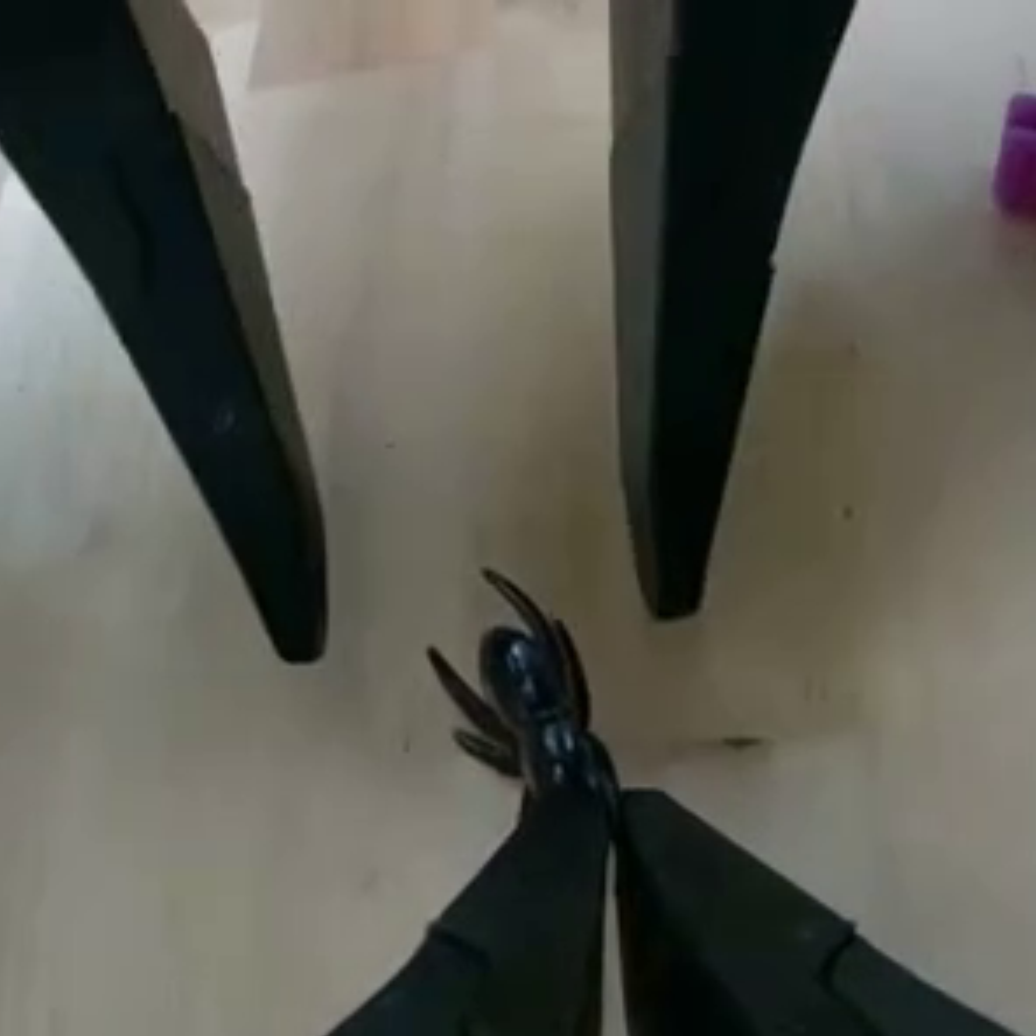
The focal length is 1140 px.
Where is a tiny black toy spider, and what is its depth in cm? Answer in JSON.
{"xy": [523, 736], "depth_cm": 12.2}
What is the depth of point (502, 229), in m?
0.163
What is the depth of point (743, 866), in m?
0.086
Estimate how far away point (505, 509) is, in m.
0.141
